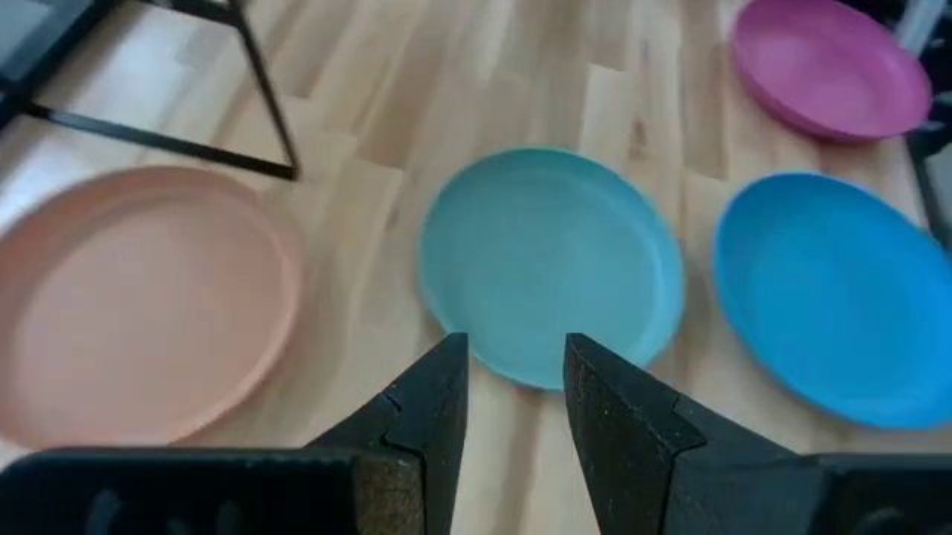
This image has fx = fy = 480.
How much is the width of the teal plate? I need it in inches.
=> 7.3
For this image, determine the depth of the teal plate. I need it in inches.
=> 13.7
